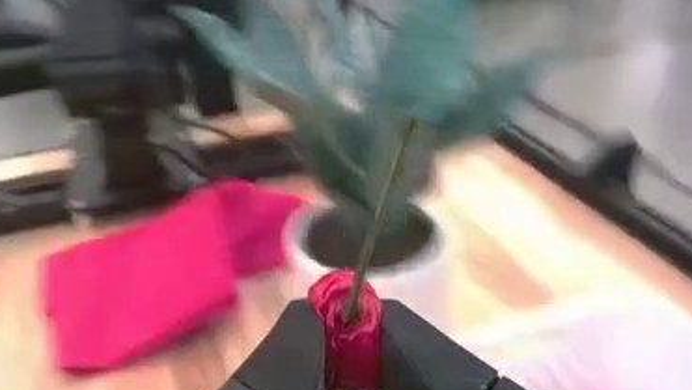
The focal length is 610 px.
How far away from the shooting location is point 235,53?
0.932ft

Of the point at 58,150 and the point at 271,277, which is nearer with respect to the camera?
the point at 271,277

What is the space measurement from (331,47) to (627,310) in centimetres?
20.6

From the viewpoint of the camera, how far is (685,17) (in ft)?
13.058

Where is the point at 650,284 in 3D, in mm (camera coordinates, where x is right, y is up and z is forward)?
(210, -63, 440)

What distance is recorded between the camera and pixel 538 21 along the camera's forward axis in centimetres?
411.0

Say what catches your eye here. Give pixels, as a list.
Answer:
- potted plant (387, 112)

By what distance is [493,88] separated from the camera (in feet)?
1.035

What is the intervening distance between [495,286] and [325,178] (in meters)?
0.176

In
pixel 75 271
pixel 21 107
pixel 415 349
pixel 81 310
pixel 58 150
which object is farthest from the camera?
pixel 21 107

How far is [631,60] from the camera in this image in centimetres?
340.4

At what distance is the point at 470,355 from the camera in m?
0.082

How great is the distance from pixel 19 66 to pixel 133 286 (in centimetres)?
55.6

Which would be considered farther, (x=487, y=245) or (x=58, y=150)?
(x=58, y=150)

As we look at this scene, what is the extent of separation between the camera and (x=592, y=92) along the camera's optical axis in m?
3.057

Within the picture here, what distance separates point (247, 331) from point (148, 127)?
235mm

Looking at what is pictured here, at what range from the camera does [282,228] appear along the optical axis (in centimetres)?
49.6

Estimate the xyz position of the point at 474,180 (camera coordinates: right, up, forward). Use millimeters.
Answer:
(118, 13, 582)
